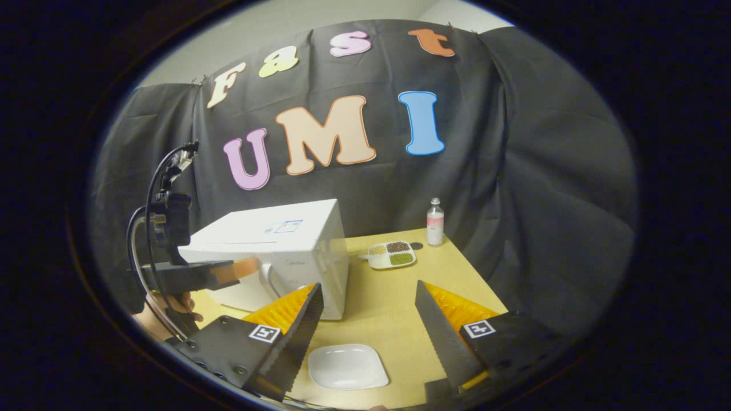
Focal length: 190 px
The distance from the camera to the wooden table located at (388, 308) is 0.387 meters.
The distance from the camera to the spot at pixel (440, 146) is 0.628 meters.
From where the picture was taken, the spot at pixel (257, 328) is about 0.062 meters away.
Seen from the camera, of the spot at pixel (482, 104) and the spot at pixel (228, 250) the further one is the spot at pixel (482, 104).
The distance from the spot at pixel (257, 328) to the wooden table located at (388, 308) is 0.401 meters.
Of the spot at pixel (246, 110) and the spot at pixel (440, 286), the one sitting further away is the spot at pixel (246, 110).
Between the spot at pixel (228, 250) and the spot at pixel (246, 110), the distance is 0.731 meters.
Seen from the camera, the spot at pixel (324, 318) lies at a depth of 0.338 meters.
